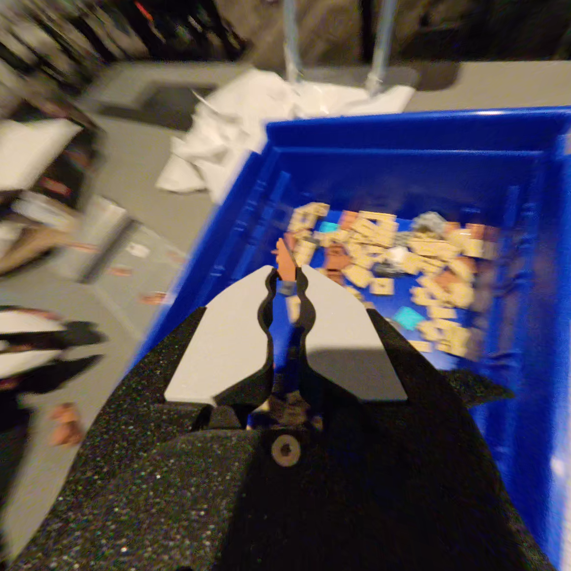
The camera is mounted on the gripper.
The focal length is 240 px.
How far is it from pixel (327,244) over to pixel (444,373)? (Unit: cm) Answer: Roughly 16.0 centimeters.
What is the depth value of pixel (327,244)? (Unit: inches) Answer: Roughly 10.2 inches.
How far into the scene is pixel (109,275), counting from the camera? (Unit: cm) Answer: Roughly 36.4 centimeters.
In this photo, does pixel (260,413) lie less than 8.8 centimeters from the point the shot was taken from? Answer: No.
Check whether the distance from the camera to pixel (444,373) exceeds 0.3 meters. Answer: No.
